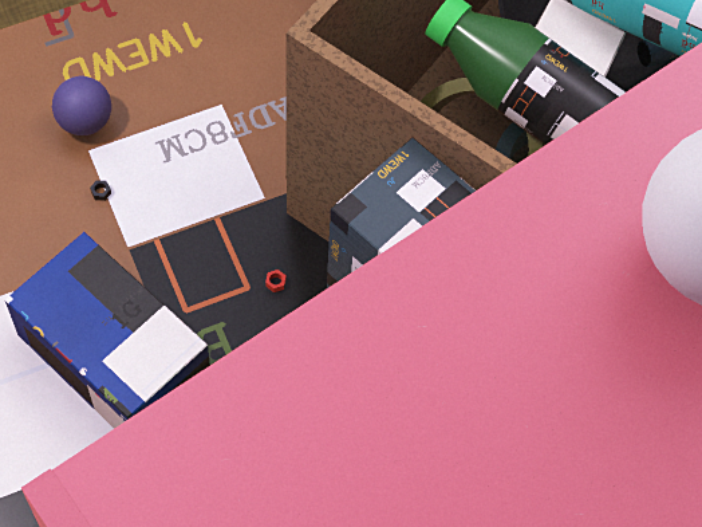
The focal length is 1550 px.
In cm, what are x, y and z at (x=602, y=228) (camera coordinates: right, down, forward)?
(7.9, -1.1, 49.4)

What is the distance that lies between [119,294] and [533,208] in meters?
0.549

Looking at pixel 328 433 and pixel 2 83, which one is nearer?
pixel 328 433

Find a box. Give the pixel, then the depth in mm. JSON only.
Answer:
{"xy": [105, 331], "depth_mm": 991}

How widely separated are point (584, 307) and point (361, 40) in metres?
0.538

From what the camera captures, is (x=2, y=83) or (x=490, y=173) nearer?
(x=490, y=173)

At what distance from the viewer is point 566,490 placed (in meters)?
0.455

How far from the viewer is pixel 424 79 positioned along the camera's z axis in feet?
3.777

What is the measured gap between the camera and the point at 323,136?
973 millimetres

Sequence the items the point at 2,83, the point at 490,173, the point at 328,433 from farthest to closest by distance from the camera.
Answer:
the point at 2,83
the point at 490,173
the point at 328,433

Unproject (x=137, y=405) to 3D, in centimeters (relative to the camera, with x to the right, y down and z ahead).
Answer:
(-13.4, 8.9, 96.9)

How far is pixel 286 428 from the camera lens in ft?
1.508

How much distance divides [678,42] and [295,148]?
250 mm

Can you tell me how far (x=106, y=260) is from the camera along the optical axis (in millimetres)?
1014

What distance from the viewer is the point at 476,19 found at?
932 mm

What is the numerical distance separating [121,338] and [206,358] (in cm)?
5.8

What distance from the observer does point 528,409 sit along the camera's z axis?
0.465 metres

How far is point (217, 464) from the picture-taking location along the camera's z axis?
17.87 inches

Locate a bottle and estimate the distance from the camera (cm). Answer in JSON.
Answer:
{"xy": [521, 70], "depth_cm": 91.4}
